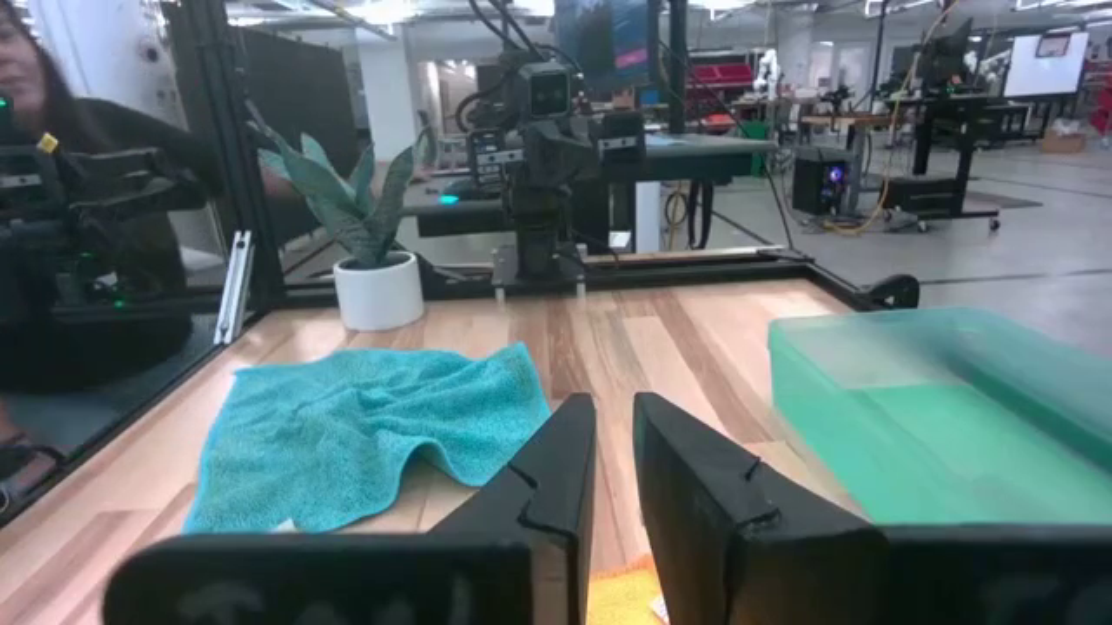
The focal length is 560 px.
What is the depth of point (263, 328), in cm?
68.5
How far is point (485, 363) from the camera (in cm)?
47.2
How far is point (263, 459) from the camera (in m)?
0.404
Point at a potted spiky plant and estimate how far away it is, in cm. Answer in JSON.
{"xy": [374, 226], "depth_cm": 64.5}
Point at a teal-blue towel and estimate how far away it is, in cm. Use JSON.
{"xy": [348, 426], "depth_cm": 40.4}
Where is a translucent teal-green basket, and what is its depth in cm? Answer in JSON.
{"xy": [940, 407], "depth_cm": 43.0}
